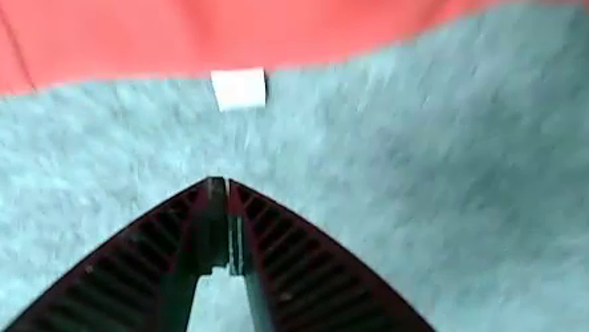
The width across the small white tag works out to 1.6 cm.
